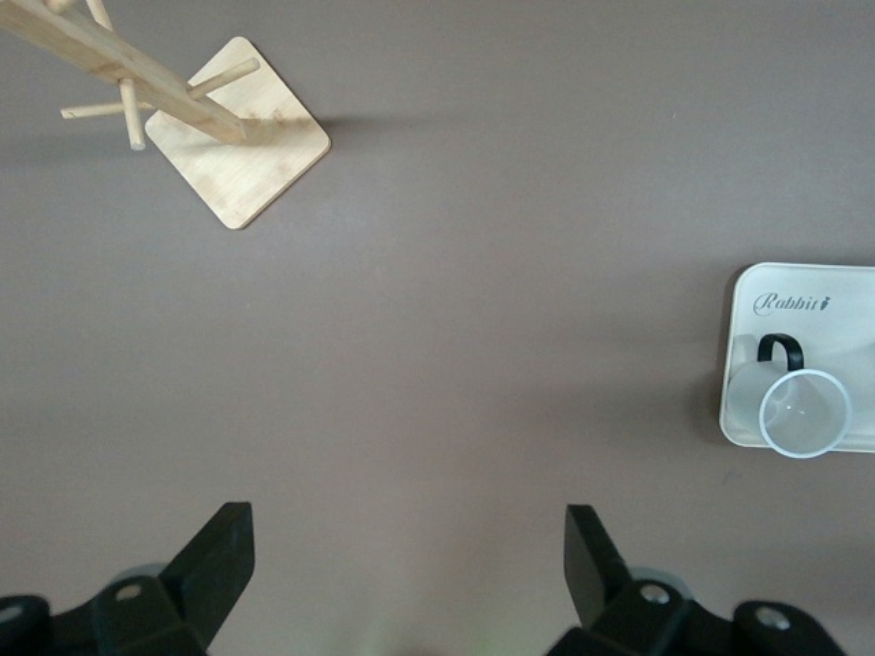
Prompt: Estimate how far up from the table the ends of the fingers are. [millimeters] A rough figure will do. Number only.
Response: 478

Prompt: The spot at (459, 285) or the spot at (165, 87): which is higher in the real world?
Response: spot at (165, 87)

